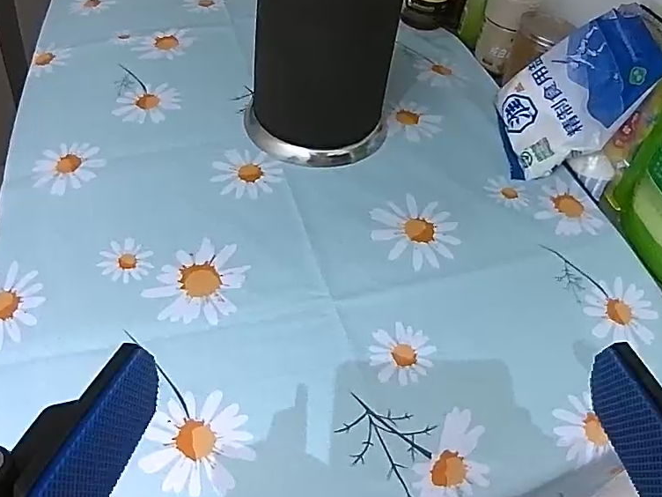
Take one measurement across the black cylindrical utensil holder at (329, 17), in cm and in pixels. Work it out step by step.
True span ≈ 10.2 cm
Edges: (255, 30), (394, 47)
Span in pixels = sqrt((394 - 255)^2 + (47 - 30)^2) = 140 px
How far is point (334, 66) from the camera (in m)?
0.37
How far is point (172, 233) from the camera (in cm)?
35.0
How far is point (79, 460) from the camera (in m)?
0.07
